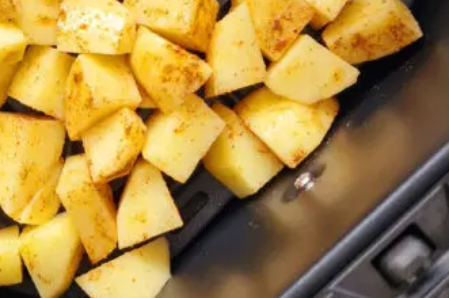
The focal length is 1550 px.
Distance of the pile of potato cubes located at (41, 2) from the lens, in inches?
18.1 in
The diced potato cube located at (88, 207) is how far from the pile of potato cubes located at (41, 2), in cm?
6.2 cm
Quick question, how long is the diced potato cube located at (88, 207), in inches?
1.2 in
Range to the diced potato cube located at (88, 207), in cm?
44.8 cm
